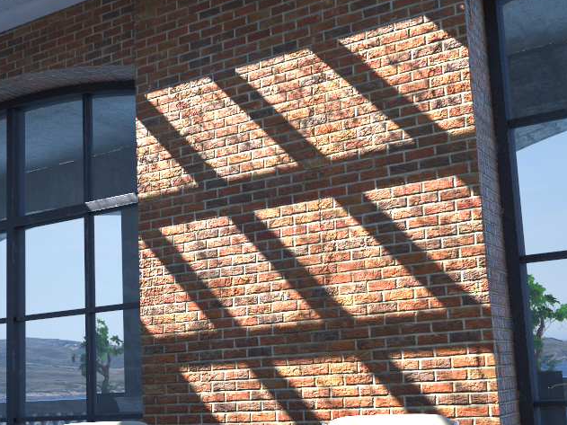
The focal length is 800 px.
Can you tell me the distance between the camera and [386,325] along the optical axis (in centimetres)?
448

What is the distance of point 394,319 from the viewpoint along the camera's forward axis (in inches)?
176

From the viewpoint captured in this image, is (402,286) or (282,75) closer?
(402,286)

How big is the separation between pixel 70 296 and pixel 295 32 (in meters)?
2.90

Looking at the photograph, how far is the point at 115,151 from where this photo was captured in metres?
6.45

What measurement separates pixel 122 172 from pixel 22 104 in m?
1.30

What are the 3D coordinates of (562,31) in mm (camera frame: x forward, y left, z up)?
(4709, -1641, 1058)

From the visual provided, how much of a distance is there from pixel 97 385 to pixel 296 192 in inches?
97.2

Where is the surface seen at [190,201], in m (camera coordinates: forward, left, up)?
(5.36, 0.62, 0.07)

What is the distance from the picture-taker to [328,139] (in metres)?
4.87

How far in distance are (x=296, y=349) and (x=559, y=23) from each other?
8.14ft

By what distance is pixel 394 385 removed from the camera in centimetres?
440

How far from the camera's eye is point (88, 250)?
6.40m

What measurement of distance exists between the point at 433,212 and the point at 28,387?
3922mm

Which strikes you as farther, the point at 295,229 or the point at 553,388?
the point at 295,229

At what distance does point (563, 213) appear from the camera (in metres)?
4.54

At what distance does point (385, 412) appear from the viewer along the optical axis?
441cm

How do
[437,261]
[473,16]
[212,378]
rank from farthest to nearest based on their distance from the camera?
[212,378] → [473,16] → [437,261]

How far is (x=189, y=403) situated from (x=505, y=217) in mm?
2311

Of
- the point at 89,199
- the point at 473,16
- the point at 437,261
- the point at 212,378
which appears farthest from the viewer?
the point at 89,199

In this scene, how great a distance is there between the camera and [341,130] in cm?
484

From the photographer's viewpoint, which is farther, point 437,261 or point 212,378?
point 212,378

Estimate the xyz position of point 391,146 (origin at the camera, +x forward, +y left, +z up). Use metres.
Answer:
(4.65, -0.63, 0.38)
